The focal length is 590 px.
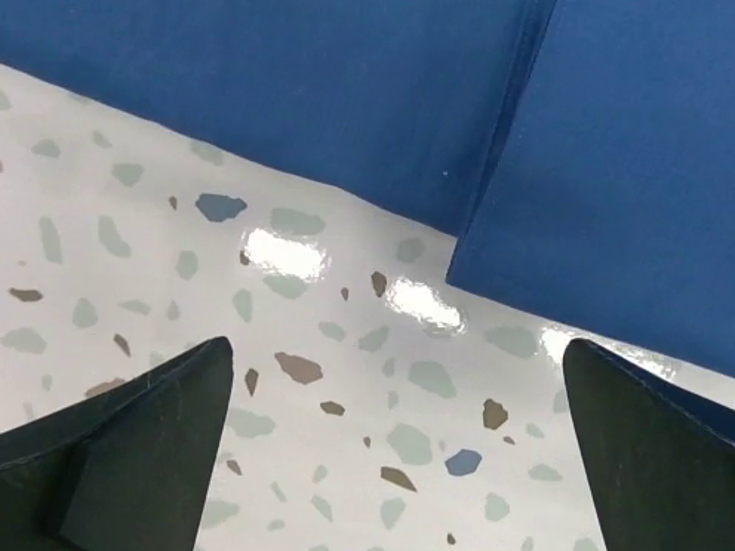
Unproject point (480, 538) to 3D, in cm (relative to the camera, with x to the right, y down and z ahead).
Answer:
(5.1, 11.7, 25.5)

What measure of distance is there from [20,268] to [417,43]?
18.7 centimetres

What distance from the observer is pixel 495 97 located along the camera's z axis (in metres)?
0.188

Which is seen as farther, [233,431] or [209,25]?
[233,431]

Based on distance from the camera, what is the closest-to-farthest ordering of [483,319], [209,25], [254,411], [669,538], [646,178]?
1. [669,538]
2. [646,178]
3. [209,25]
4. [483,319]
5. [254,411]

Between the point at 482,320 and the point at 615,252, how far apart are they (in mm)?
64

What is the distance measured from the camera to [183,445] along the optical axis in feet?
0.388

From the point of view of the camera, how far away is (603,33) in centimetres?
15.4

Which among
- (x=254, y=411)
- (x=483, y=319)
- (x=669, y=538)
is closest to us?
(x=669, y=538)

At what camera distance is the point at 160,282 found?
242mm

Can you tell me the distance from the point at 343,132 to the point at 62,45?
10.5cm

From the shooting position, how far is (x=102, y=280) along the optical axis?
24.5cm

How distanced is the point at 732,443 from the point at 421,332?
0.157 metres

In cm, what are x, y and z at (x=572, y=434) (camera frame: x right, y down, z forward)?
(8.5, 6.6, 23.4)

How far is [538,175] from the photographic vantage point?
0.166 m

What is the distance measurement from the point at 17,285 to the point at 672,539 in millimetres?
258

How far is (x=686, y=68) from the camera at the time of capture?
15.7 centimetres

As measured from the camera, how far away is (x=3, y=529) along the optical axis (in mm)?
66

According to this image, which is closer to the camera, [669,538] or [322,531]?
[669,538]

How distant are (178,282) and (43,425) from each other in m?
0.153

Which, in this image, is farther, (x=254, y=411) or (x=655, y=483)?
(x=254, y=411)

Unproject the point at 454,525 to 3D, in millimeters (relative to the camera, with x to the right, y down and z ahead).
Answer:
(39, 111, 254)

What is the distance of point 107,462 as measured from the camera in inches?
3.50
